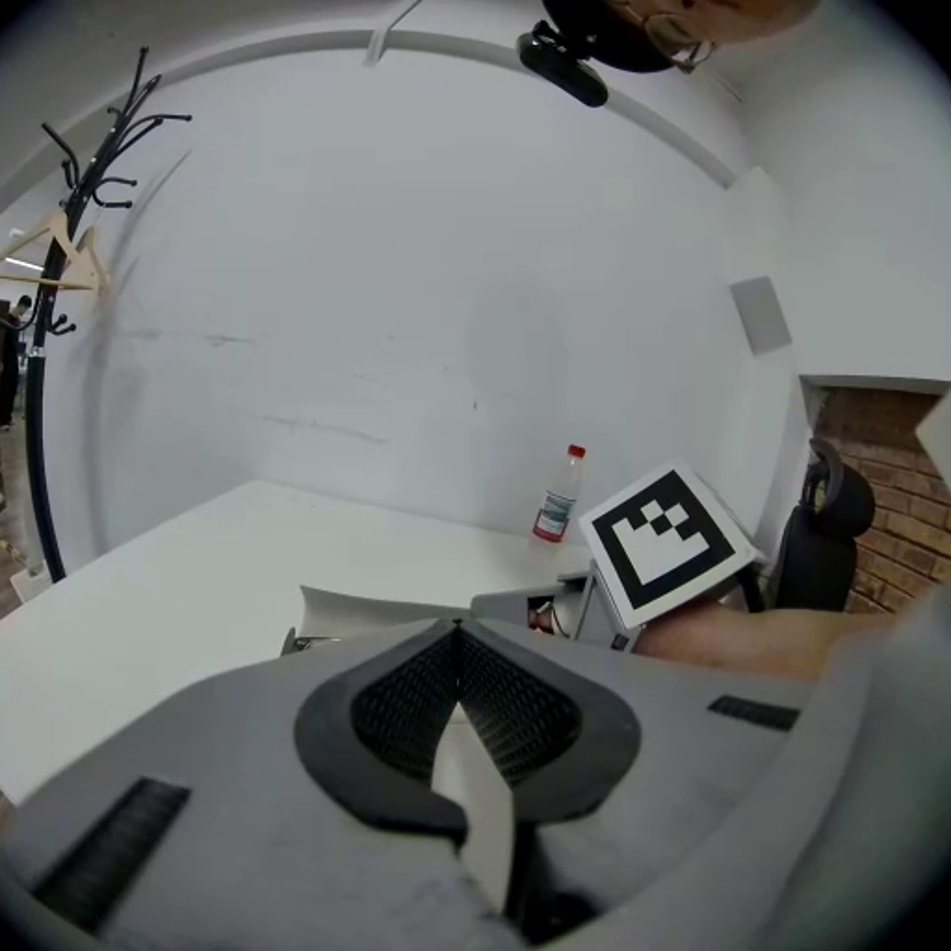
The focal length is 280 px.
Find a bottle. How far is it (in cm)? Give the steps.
Pixel: (552, 522)
Edge pixels: (546, 538), (577, 447)
Span in the image = √((577 − 546)² + (538 − 447)²) = 96 px
Real span ≈ 19.2 cm
Distance from the camera = focal length × real span ÷ span in the image = 280 × 19.2 ÷ 96 = 56.0 cm
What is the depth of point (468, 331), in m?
0.554
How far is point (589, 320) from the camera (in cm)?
57.3
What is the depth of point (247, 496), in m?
0.469
